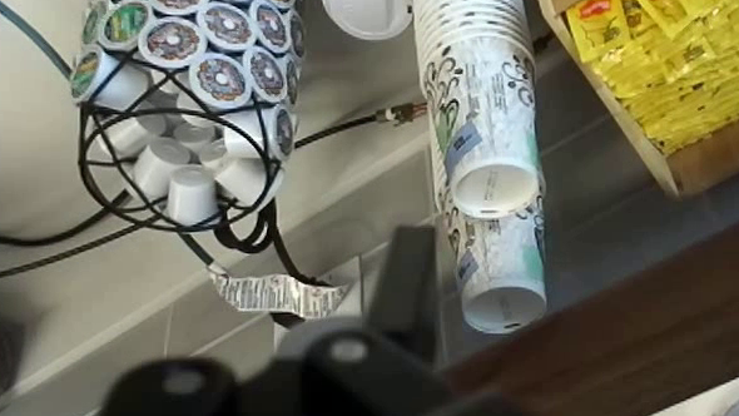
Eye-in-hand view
[request] From this vantage point, how far off is point (697, 1)? Round it. Write numbers in words.
[reply] fifty-eight centimetres
[request] From this vantage point, how far off is point (472, 90)? Round it. Write numbers in words.
[reply] sixty-three centimetres
[request] From this vantage point, how far off is point (321, 191)? Round it. Write numbers in words.
[reply] one hundred six centimetres
[request] From this vantage point, how far off is point (186, 374)? Round it. Write numbers in words.
[reply] eleven centimetres
[request] From this vantage point, how far off is point (252, 261)? Round it. Write numbers in words.
[reply] ninety-five centimetres
[request] From this vantage point, how far off is point (139, 68)? Round it. Write numbers in words.
[reply] seventy-six centimetres
